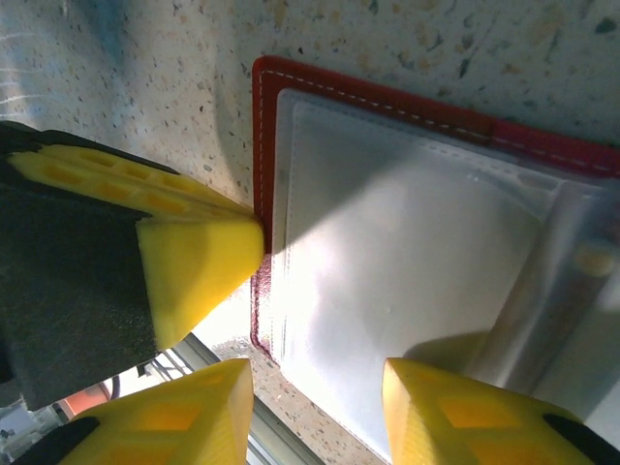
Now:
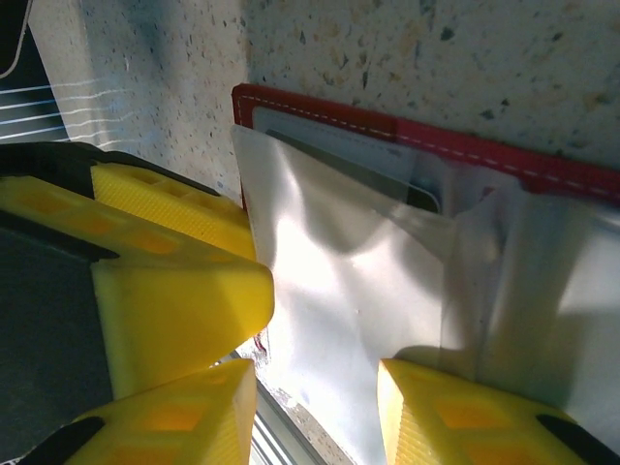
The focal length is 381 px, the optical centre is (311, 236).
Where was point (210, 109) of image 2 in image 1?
[204, 79]
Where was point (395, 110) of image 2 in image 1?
[503, 108]
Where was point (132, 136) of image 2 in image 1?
[65, 99]
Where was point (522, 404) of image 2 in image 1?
on the gripper
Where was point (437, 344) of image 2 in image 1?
moved
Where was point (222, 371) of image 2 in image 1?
on the gripper
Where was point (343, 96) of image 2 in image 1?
[425, 83]
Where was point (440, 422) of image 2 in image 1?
on the gripper
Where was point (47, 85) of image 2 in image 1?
out of view
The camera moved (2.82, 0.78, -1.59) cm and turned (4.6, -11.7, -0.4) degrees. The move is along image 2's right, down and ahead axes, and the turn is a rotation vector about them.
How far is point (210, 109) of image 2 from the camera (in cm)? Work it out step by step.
Match in image 1: (204, 79)
Lens distortion: small
Without the rotation = (204, 79) rotated by (-4.6, 11.7, 0.4) degrees = (287, 118)
Shift in x = 287 - 210 = 77 px
Pixels from centre = 287 - 311 = -24 px
Depth = (focal length × move right - pixels from centre × move ahead) / shift = (381 × 2.82 - (-24) × (-1.59)) / 77 = (1074.42 - 38.16) / 77 = 1036.26 / 77 = 13.5 cm
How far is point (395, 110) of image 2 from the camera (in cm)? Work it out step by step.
Match in image 1: (503, 108)
Lens distortion: small
Without the rotation = (503, 108) rotated by (-4.6, 11.7, 0.4) degrees = (608, 128)
Shift in x = 608 - 395 = 213 px
Pixels from centre = 608 - 311 = 297 px
Depth = (focal length × move right - pixels from centre × move ahead) / shift = (381 × 2.82 - 297 × (-1.59)) / 213 = (1074.42 - (-472.23)) / 213 = 1546.65 / 213 = 7.3 cm
